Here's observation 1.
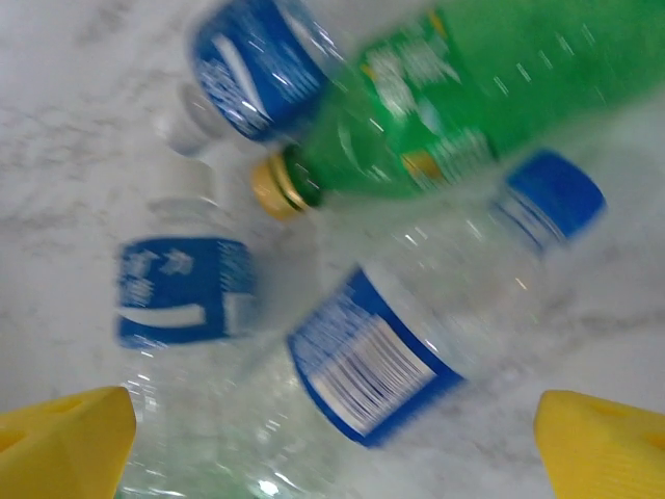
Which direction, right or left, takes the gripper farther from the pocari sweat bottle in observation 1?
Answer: right
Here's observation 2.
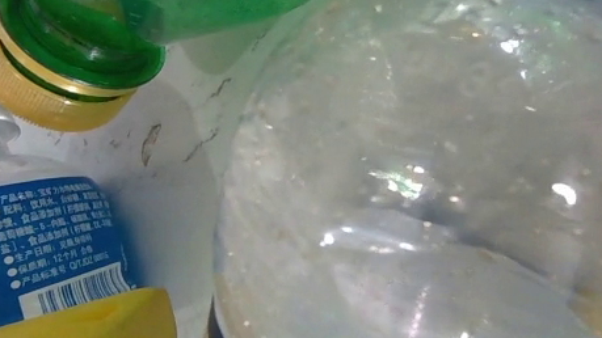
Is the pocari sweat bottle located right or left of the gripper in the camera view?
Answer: right
